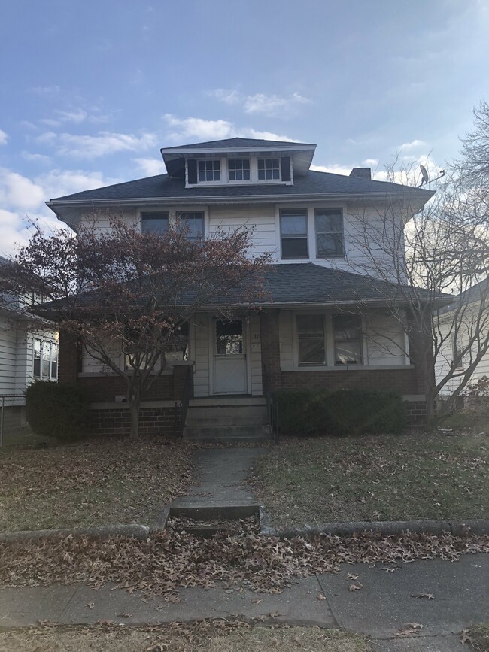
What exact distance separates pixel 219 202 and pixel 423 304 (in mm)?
5808

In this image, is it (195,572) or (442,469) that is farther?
(442,469)

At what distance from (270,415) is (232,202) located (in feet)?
19.0

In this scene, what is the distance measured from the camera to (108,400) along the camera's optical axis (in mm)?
11969

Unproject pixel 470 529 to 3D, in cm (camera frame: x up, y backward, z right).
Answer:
(-214, -520, 238)

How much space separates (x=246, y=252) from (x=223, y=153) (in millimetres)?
5409

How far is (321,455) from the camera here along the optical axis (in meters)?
8.25

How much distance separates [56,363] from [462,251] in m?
15.6

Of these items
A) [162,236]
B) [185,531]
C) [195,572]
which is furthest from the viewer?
[162,236]

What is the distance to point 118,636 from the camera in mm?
3412

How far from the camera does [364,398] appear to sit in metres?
10.3

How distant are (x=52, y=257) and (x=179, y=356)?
445 cm

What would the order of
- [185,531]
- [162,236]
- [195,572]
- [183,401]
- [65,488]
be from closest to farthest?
[195,572] → [185,531] → [65,488] → [162,236] → [183,401]

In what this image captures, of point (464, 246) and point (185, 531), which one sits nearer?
point (185, 531)

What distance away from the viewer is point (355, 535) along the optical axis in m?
5.11

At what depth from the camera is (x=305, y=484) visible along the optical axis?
6.59 meters

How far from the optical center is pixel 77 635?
3.44 meters

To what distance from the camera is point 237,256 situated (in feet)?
30.6

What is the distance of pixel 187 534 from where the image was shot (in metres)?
5.38

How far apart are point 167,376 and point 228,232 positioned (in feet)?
12.5

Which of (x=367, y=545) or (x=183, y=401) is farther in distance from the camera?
(x=183, y=401)

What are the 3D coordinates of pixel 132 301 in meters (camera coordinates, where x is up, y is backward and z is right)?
(0.44, -9.02, -2.06)

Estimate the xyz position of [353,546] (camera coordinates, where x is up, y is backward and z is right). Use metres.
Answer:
(-2.21, -4.94, 1.09)
